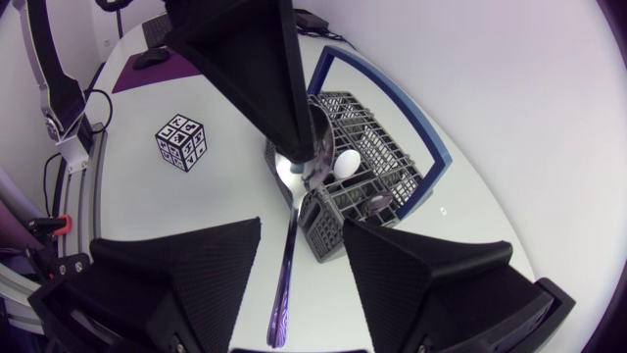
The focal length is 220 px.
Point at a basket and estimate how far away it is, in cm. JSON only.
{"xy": [367, 168], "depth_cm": 25.9}
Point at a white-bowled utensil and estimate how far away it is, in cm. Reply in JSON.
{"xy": [345, 161], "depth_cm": 22.9}
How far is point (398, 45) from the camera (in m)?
0.667
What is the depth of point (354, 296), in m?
0.271
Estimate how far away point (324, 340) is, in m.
0.224
